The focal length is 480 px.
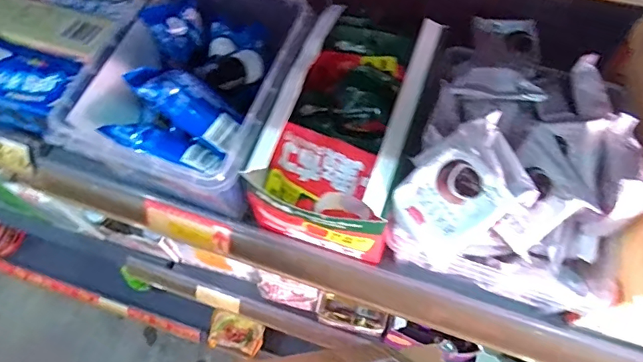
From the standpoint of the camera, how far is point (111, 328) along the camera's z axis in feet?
4.472

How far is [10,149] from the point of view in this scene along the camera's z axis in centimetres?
49.5

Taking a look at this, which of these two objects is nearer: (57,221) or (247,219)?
(247,219)

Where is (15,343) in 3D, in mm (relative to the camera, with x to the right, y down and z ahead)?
(-879, 467, 1378)

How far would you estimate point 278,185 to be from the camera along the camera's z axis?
0.419m

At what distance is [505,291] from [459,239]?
10.9 centimetres

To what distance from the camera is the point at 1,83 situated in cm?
40.6

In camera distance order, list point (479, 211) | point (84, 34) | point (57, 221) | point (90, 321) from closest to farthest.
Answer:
point (479, 211)
point (84, 34)
point (57, 221)
point (90, 321)

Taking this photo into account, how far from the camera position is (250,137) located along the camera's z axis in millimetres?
366

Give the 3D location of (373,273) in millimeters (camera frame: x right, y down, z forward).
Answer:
(47, 84, 432)

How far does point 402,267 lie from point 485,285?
7.0cm

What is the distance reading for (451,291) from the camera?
0.416 m

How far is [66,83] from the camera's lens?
0.401 m

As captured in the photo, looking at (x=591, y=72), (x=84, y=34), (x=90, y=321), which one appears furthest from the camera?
(x=90, y=321)

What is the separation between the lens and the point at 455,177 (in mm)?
324

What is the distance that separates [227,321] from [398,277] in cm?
76.7

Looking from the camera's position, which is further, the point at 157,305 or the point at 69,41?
the point at 157,305

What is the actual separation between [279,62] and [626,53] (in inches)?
12.09

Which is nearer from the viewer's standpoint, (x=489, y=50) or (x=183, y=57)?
(x=183, y=57)

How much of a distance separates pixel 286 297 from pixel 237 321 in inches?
15.70

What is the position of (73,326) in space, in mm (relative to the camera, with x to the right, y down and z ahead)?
(-716, 419, 1384)

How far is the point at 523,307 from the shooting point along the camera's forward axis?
0.410 meters

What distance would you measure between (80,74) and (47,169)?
0.148 m
